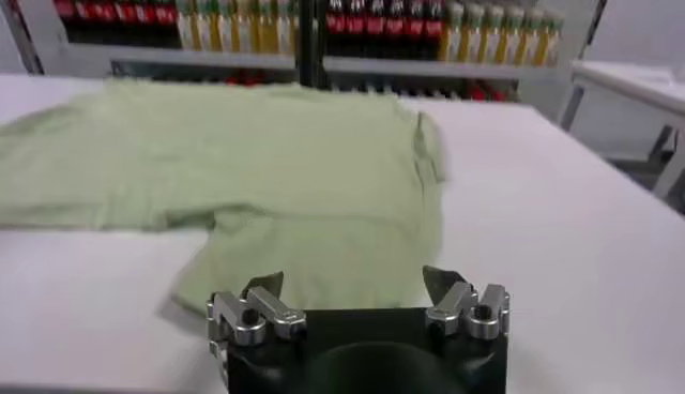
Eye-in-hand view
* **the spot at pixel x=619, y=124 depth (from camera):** 7.3 ft.
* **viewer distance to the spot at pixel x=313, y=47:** 4.1 ft.
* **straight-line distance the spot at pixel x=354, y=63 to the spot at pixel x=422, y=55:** 0.8 ft.
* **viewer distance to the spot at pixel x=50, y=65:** 4.4 ft.
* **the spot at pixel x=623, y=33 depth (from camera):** 6.0 ft.
